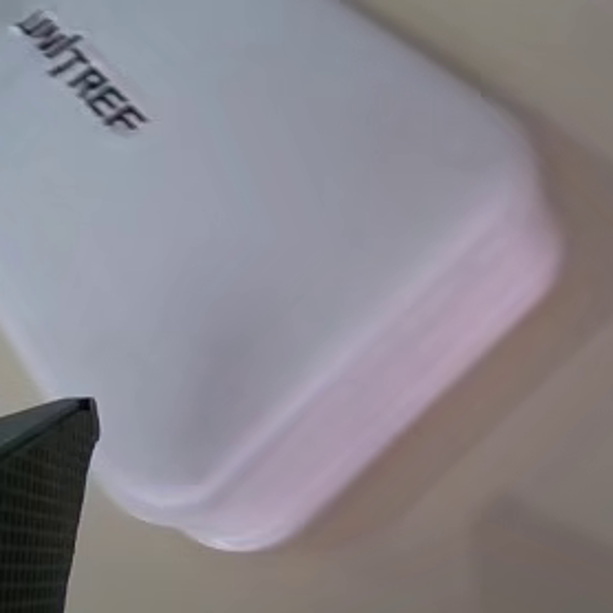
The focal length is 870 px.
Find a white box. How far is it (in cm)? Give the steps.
Location: (239, 223)
Edge pixels: (5, 331), (344, 5)
Size in the image = √((344 - 5)² + (331 - 5)²) = 470 px
True size ≈ 7.8 cm
Distance = focal length · true size / size in the image = 870 · 7.8 / 470 = 14.4 cm
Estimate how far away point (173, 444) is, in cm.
12.1
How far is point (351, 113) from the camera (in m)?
0.13
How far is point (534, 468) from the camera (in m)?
0.13
